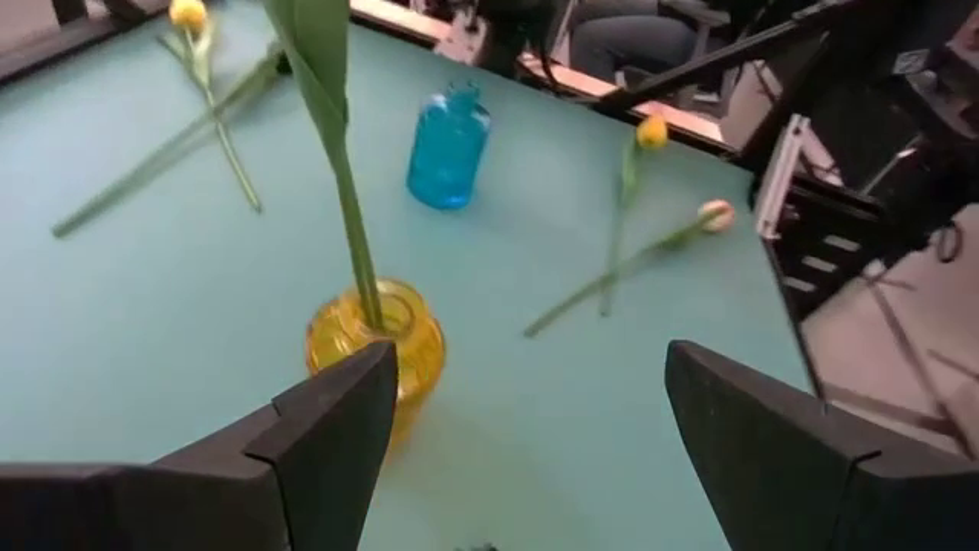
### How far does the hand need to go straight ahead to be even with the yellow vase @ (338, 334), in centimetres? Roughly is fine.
12 cm

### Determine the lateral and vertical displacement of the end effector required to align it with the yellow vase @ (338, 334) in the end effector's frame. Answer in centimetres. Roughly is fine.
Left: 9 cm; down: 5 cm

